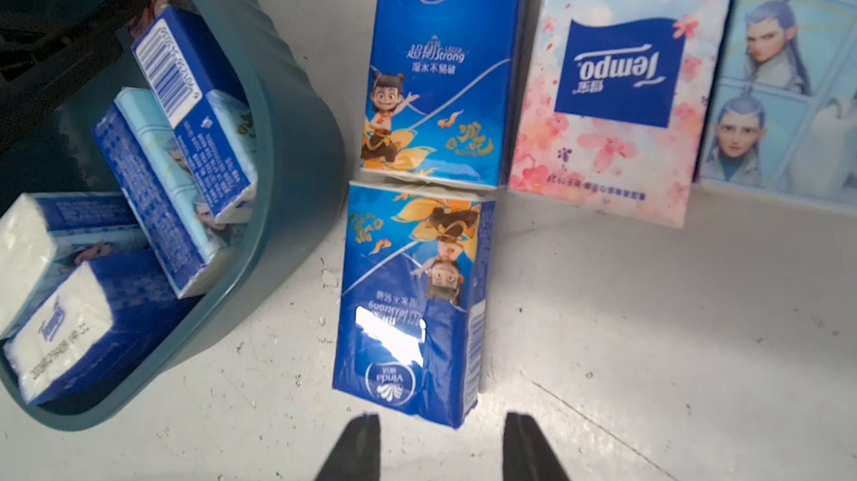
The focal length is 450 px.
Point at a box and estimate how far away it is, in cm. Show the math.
Location: (420, 233)
Edges: (403, 412), (423, 188)
Size in the image = sqrt((423 - 403)^2 + (412 - 188)^2) = 225 px
True size: about 7.3 cm
Distance from the camera = focal length * true size / size in the image = 450 * 7.3 / 225 = 14.6 cm
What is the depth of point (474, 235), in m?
0.149
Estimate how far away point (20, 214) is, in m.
0.154
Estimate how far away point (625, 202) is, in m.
0.132
